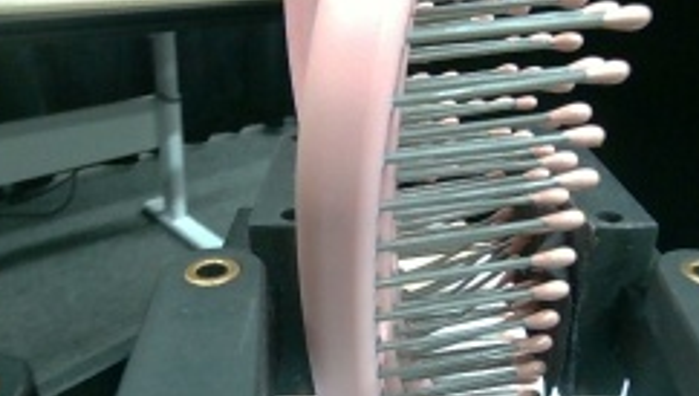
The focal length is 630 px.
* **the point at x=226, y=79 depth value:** 230.9 cm.
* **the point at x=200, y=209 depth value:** 196.0 cm.
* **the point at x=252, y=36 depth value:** 230.7 cm.
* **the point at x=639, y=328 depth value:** 8.2 cm.
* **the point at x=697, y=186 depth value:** 99.1 cm.
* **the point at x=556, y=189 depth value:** 8.5 cm.
